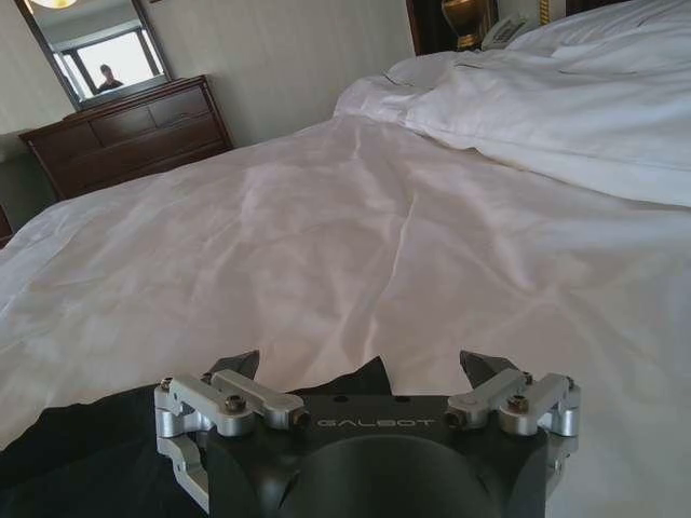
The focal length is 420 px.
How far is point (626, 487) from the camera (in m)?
0.199
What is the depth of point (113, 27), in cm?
278.3
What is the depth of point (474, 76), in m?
0.753
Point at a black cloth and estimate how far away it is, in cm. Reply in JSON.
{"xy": [87, 461], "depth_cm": 30.0}
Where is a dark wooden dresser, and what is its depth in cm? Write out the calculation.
Pixel: (157, 130)
Opposite edges: (44, 168), (217, 110)
Apparent size = sqrt((217 - 44)^2 + (168 - 110)^2) = 182 px
Actual size ≈ 113.2 cm
Distance = focal length * actual size / apparent size = 420 * 113.2 / 182 = 261.2 cm
